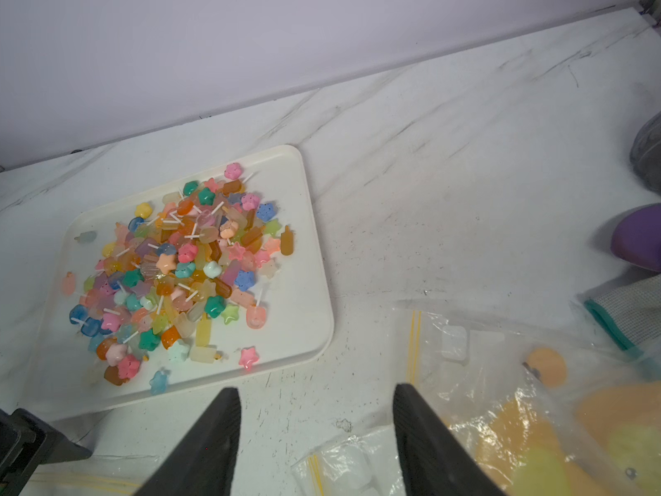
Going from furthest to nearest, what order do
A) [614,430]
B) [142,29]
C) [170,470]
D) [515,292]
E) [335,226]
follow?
[142,29] → [335,226] → [515,292] → [614,430] → [170,470]

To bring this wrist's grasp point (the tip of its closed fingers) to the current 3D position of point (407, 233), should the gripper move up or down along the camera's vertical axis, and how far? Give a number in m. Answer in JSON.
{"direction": "up", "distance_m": 0.064}

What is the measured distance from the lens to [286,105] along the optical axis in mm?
433

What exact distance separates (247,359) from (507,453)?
23.3cm

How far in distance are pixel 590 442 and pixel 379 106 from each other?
38.5 cm

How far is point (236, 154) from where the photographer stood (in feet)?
1.349

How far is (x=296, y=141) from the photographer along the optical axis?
0.400 metres

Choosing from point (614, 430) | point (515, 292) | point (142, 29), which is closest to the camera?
point (614, 430)

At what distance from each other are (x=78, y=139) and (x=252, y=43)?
15.68 inches

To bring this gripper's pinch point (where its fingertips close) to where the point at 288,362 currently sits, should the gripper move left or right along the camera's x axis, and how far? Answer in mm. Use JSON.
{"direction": "left", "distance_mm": 37}

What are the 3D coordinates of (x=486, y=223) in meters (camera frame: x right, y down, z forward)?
(0.164, -0.024, 0.306)

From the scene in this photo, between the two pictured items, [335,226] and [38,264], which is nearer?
[335,226]

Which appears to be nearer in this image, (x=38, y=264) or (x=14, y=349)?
(x=14, y=349)

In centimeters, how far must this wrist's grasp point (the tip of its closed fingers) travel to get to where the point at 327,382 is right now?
18.9

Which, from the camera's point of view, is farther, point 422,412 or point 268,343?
point 268,343

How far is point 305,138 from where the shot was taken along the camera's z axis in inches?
15.69

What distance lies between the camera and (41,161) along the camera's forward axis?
19.86 inches

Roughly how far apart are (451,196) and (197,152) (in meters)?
0.375

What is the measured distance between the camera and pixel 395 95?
1.311 feet

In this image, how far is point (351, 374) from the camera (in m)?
0.271

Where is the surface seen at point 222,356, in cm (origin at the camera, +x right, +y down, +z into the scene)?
(-11.6, 10.9, 29.4)

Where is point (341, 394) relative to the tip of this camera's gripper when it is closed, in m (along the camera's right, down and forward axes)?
(0.015, 0.079, 0.169)

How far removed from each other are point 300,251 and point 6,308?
0.447m

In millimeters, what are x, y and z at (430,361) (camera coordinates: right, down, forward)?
(90, 95, 262)

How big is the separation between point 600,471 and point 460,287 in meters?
0.145

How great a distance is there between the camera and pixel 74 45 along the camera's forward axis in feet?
1.222

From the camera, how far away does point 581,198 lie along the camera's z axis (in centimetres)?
30.0
